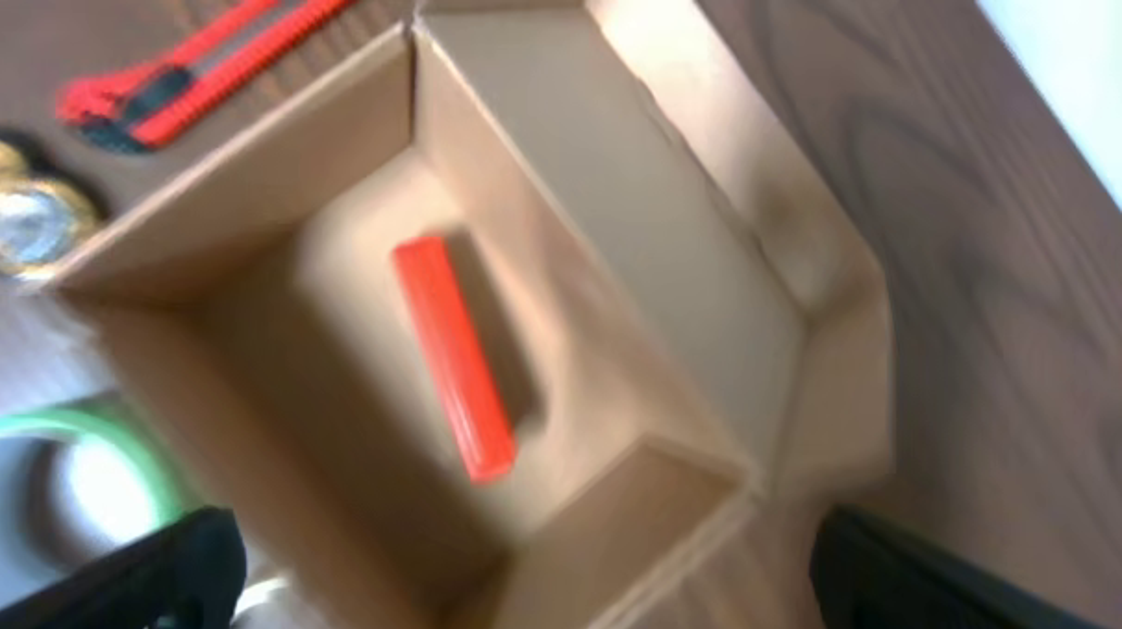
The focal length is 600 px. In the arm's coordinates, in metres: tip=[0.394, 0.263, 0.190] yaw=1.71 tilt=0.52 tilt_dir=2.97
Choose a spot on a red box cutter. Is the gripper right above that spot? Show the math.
Red box cutter: at (132, 108)
Where the gripper would land: (459, 436)
Gap right in the image ≈ -0.146 m
Gap up in the image ≈ 0.143 m
Image right, in the arm's axes = (cos(yaw), sin(yaw)) = (cos(1.71), sin(1.71)) = (-0.139, 0.990)
Image up, in the arm's axes = (-sin(yaw), cos(yaw)) = (-0.990, -0.139)
Move = gap right · image right + gap up · image up = -0.146 · (-0.139, 0.990) + 0.143 · (-0.990, -0.139) = (-0.121, -0.164) m
New position = tip + move = (0.394, 0.263) + (-0.121, -0.164) = (0.273, 0.099) m
Distance to move = √((-0.121)² + (-0.164)²) = 0.204 m
Lined up (within 0.02 m)? 0.204 ≥ 0.02, so no
